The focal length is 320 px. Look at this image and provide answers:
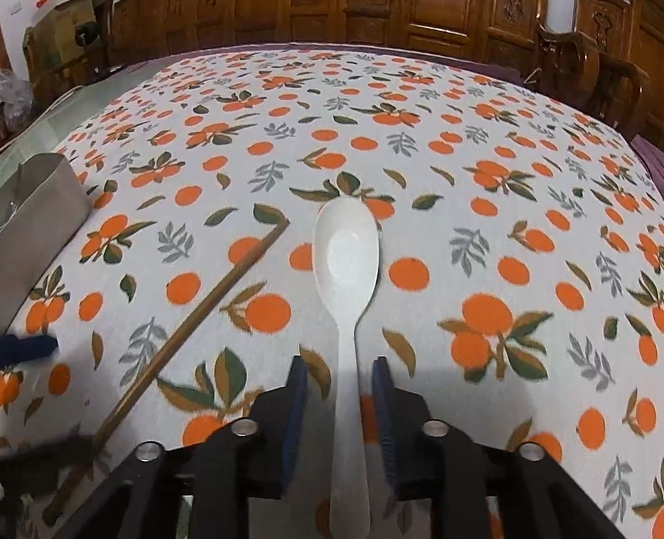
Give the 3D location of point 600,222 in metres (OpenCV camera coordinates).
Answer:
(0.214, -0.042, 0.186)

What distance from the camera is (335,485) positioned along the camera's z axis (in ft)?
0.323

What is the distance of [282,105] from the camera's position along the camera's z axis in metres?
0.294

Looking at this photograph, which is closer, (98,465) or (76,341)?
(98,465)

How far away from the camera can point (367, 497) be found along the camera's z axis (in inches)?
3.74

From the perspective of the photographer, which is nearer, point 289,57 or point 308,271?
point 308,271

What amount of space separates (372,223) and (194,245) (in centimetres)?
10.4

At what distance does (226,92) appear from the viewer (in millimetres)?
340

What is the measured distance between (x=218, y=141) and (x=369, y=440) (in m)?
0.257

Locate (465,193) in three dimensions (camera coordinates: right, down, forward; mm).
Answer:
(90, -53, 199)

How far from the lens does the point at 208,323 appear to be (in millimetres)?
145

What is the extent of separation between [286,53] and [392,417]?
559 mm

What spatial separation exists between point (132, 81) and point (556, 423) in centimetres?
87.6

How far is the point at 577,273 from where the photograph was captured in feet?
0.513

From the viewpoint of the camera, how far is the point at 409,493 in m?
0.063

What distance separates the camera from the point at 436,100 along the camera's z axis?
30.3 centimetres

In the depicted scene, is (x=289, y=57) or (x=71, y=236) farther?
(x=289, y=57)
